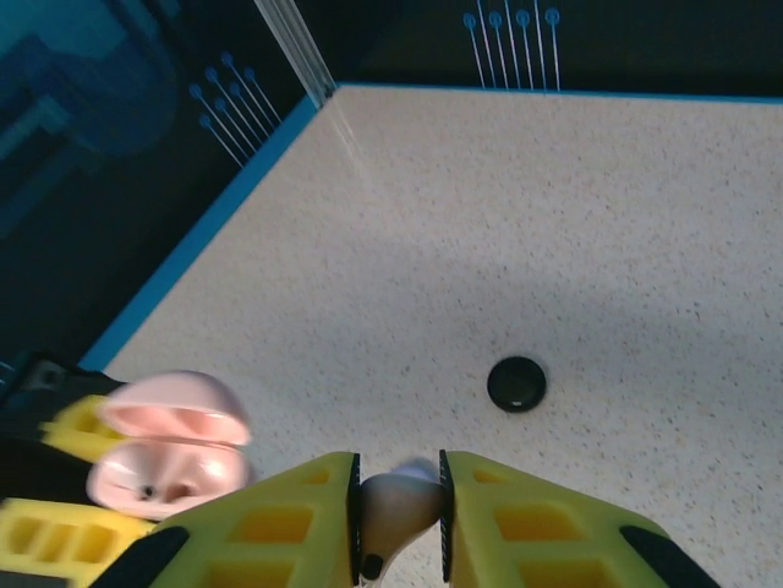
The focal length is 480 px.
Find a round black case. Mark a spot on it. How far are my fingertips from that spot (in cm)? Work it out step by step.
Where the fingertips would meet: pixel (400, 477), depth ≈ 9.3 cm
Round black case: pixel (518, 384), depth ≈ 39.8 cm
Ahead = object depth - fingertip depth = 39.8 - 9.3 = 30.5 cm
Right of the fingertips ≈ 10.2 cm
Down from the fingertips ≈ 3.6 cm
Total distance = √(ahead² + right² + down²) = √(30.5² + 10.2² + 3.6²) = 32.4 cm
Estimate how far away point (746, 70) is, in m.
0.497
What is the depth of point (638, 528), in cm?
6.2
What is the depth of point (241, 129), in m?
0.782
